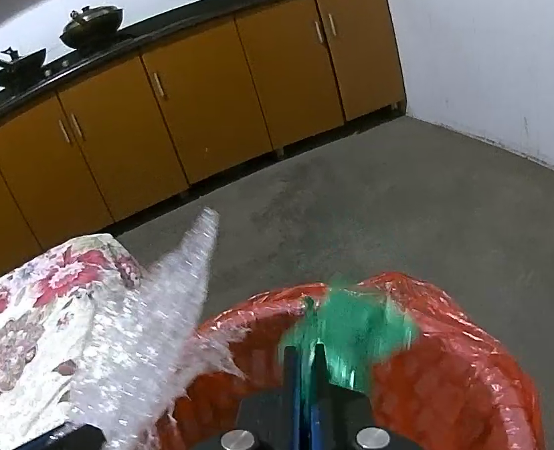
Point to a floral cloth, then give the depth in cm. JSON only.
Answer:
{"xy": [38, 349], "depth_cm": 36.8}

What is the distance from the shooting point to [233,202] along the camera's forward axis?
1.73m

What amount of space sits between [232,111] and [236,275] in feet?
2.67

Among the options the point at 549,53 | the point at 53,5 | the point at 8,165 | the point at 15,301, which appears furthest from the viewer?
the point at 53,5

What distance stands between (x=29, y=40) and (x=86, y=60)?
661 mm

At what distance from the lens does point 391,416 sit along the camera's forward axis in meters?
0.33

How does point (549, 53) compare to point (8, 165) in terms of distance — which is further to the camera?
point (8, 165)

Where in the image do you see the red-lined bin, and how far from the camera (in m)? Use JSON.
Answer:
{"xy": [466, 396], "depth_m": 0.230}

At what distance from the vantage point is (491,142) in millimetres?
1548

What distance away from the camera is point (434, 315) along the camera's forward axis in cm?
26.5

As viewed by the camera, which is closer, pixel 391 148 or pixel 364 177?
pixel 364 177

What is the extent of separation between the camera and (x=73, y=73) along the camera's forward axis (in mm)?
1458

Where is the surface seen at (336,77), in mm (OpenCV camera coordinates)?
(273, -700, 1846)

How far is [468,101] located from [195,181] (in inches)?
49.20

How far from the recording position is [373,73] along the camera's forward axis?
1897 mm

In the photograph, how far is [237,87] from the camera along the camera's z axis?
67.79 inches

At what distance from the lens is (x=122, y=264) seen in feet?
1.77

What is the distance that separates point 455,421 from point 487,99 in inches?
61.12

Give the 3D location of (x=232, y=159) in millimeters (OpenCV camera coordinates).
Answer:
(-203, -298, 1856)

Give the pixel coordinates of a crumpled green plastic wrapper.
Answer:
(359, 329)
